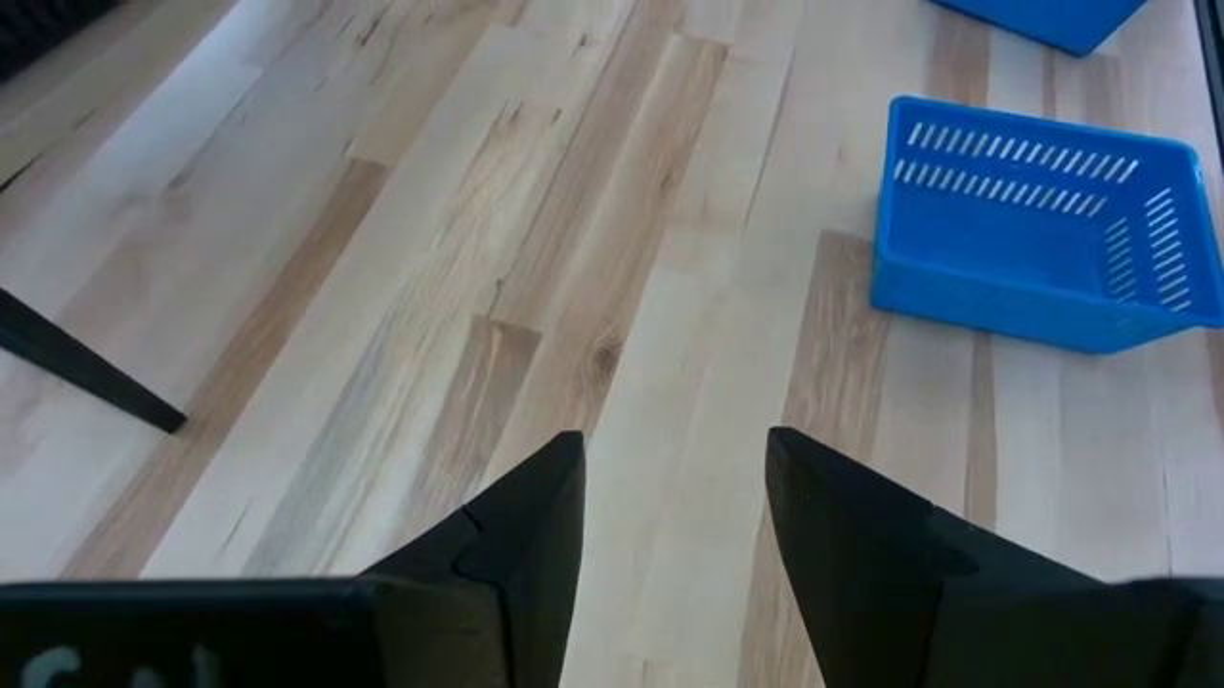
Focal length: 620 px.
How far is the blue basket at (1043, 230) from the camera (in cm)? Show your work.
Actual size ≈ 11.9 cm
Opposite edges: (1035, 340), (1071, 125)
Size in the image = sqrt((1071 - 1035)^2 + (340 - 125)^2) = 218 px
Distance from the camera = focal length * actual size / size in the image = 620 * 11.9 / 218 = 33.8 cm
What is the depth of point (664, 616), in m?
0.272
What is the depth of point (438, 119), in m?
0.411
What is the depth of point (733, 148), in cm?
39.8
